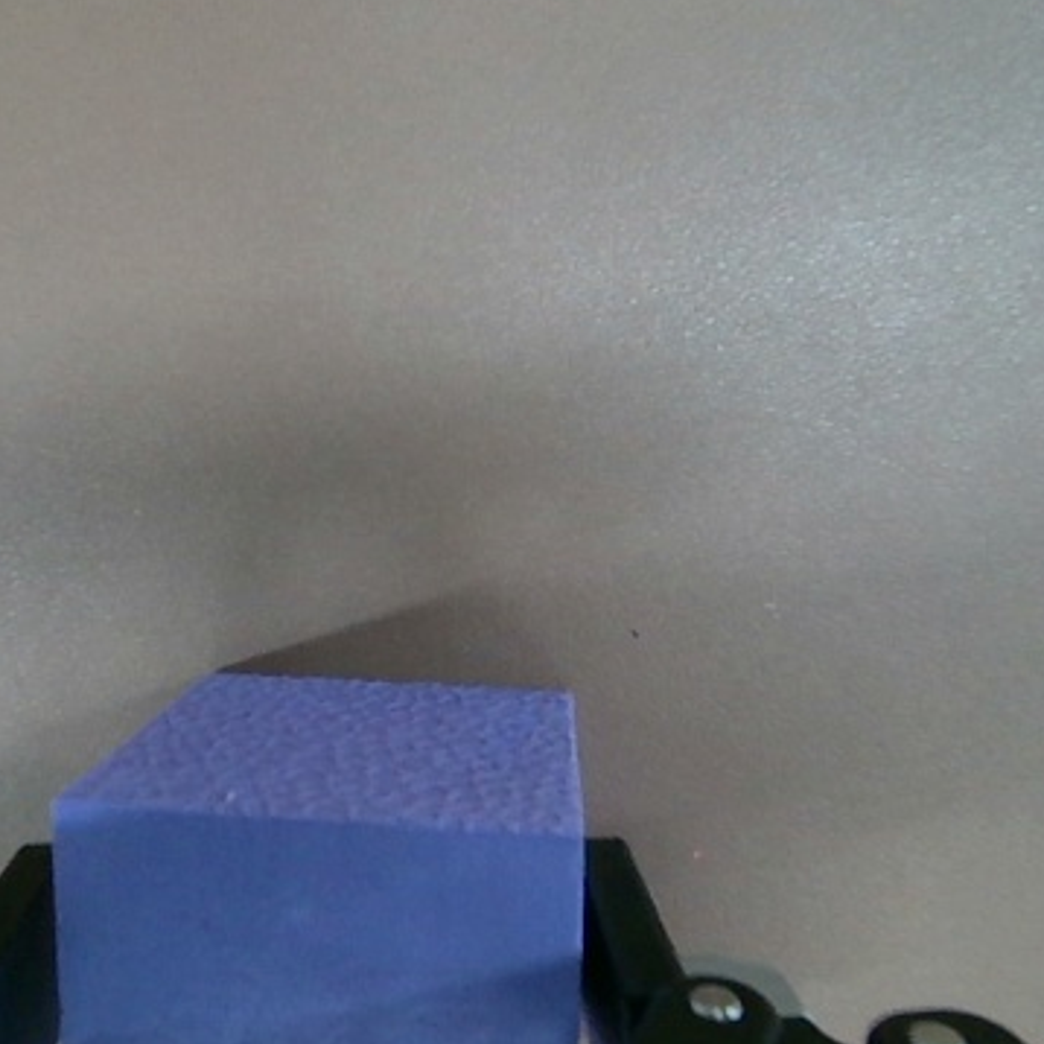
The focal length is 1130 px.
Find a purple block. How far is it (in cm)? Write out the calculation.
Position in the image: (316, 876)
Edge pixels: (59, 920), (578, 920)
Span in pixels = 578 − 59 = 519 px
Actual span ≈ 5.9 cm
Distance = focal length × actual span ÷ span in pixels = 1130 × 5.9 ÷ 519 = 12.8 cm
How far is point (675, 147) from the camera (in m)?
0.173
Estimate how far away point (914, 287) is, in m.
0.170
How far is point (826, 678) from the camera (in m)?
0.176
